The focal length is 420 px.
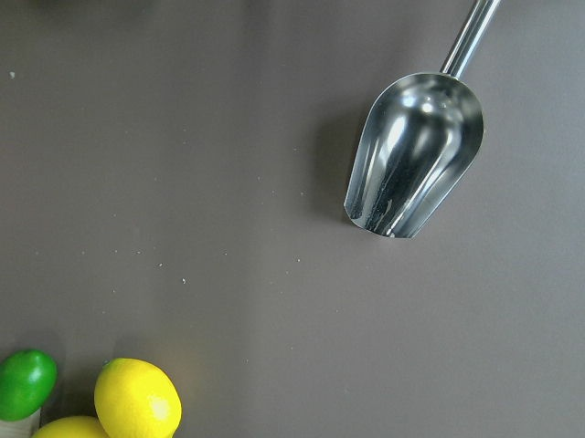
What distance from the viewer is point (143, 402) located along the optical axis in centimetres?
36.5

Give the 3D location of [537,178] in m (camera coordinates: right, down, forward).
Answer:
(0.226, -0.036, 0.391)

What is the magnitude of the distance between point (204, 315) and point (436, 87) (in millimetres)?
297

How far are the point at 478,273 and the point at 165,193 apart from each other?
0.31 m

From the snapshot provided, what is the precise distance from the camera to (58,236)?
16.22 inches

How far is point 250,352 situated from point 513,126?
32.7 cm

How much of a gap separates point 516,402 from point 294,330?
0.23 metres

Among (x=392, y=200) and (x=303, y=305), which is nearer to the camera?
(x=392, y=200)

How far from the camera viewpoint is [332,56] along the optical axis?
0.39 meters

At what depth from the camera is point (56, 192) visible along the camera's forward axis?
0.41 m

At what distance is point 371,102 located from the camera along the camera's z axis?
392 millimetres

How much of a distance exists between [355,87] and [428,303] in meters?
0.22

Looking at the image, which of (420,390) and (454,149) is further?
(420,390)

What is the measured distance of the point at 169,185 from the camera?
404 millimetres

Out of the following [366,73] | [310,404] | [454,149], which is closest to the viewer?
[454,149]

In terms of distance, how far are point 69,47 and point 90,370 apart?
1.030 ft

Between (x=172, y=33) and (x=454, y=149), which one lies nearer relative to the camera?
(x=454, y=149)

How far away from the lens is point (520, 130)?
15.30 inches

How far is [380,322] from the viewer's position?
407 millimetres

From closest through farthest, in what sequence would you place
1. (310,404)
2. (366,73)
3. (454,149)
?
(454,149), (366,73), (310,404)

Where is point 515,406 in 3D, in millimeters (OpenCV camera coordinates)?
(214, 183, 408)

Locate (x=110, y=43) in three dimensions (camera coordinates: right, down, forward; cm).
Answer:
(-17.2, -16.4, 39.7)

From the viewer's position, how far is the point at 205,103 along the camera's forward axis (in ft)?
1.30
